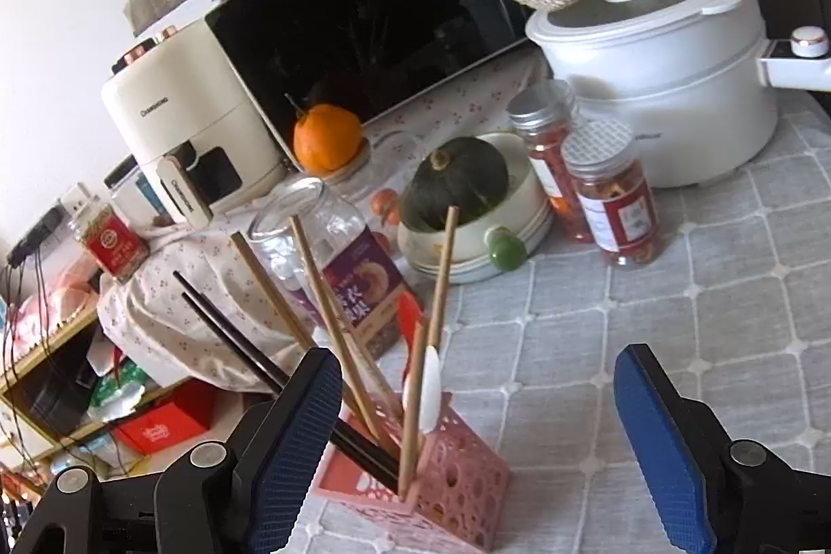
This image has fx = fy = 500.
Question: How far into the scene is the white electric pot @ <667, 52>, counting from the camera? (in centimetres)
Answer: 37.2 cm.

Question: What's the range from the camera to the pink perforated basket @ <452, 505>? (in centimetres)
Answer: 25.8 cm.

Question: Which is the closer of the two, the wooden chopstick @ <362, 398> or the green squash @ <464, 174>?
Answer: The wooden chopstick.

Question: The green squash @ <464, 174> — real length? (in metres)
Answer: 0.118 m.

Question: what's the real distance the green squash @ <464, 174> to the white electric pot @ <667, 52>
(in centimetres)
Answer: 21.9 cm.

